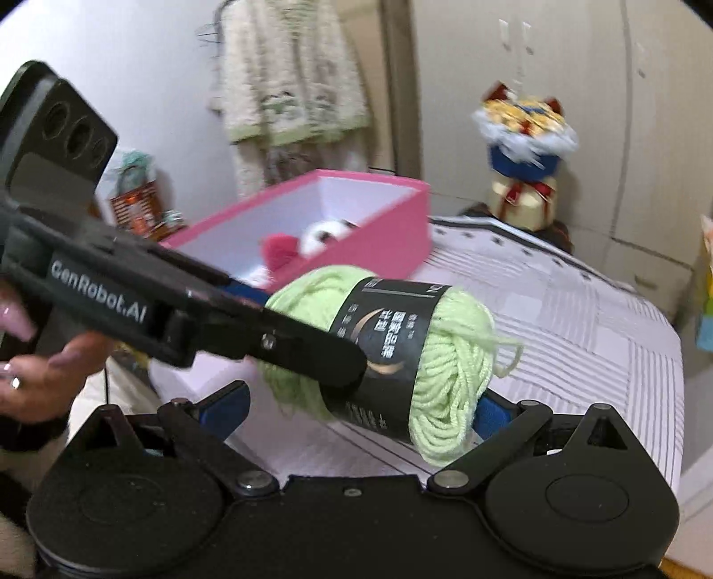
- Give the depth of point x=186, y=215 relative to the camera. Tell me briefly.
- Judging by eye, point x=186, y=215 is 150.2 centimetres from the camera.
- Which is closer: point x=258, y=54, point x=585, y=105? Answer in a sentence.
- In the comparison between point x=258, y=54 and point x=585, y=105, the closer to the camera is point x=585, y=105.
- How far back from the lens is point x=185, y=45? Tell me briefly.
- Point x=185, y=45 appears at a camera distance of 106.0 centimetres.
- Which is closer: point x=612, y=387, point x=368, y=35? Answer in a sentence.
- Between point x=612, y=387 and point x=368, y=35, the one that comes first in depth is point x=612, y=387.
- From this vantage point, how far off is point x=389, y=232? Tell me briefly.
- The depth of point x=389, y=232 is 35.9 centimetres.
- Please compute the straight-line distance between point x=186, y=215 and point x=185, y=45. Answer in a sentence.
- In the real scene, point x=186, y=215 and point x=185, y=45 are separated by 90.4 centimetres, point to point.
